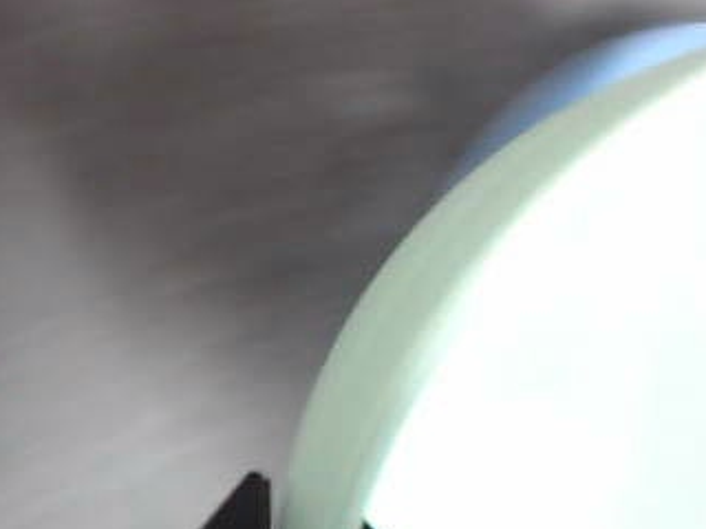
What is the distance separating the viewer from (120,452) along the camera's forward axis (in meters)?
0.226

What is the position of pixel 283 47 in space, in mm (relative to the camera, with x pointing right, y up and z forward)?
(-17, 54, 248)

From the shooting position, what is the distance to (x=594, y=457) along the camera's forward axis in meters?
0.156

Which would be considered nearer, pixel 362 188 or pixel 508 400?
pixel 508 400

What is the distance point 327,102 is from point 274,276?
0.046 m

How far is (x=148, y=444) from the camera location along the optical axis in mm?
228

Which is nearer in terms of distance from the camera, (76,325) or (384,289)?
(384,289)

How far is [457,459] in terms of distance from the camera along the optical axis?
146 mm

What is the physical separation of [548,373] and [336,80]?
0.125 m

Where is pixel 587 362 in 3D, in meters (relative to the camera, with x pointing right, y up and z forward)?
(0.035, -0.015, 0.152)

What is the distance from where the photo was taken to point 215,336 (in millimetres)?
236

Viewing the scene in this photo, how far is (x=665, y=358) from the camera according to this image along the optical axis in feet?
0.505

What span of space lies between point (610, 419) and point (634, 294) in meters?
0.020

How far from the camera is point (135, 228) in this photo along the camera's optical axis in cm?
23.0

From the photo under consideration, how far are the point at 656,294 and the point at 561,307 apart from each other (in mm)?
14

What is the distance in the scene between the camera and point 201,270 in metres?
0.236

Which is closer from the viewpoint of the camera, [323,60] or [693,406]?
[693,406]

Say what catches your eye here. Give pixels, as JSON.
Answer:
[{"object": "plate", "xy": [603, 65]}]
